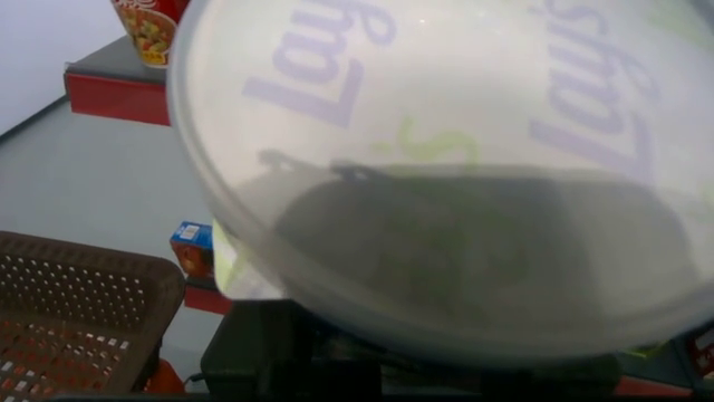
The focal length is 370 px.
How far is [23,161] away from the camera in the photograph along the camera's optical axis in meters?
1.344

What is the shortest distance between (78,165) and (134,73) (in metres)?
1.279

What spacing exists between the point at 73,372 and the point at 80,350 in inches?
0.71

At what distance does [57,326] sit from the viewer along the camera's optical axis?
1.006 ft

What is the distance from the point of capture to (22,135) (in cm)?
142.1

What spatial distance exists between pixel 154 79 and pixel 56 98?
5.537ft

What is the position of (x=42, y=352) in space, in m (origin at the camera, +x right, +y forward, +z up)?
(-0.252, 0.293, -0.118)

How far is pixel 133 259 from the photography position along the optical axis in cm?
27.8

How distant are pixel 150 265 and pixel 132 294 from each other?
28 mm

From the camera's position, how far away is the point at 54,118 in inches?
59.27

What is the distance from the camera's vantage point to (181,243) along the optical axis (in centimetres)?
63.9

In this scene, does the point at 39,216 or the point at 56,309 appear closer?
the point at 56,309

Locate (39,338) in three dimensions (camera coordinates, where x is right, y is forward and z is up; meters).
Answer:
(-0.259, 0.299, -0.110)

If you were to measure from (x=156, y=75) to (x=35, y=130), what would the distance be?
1.532 metres

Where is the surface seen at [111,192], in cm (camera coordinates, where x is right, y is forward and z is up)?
(-87.0, 129.4, 3.9)

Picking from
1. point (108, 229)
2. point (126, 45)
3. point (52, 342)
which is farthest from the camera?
point (108, 229)

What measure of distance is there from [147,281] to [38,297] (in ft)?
0.381

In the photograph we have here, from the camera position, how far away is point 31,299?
0.305 metres

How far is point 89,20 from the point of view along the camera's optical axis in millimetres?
1621

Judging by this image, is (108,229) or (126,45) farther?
(108,229)

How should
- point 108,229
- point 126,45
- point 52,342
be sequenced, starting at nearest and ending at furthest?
point 52,342 → point 126,45 → point 108,229

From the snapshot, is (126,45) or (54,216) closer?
(126,45)

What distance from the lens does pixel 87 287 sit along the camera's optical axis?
284 mm
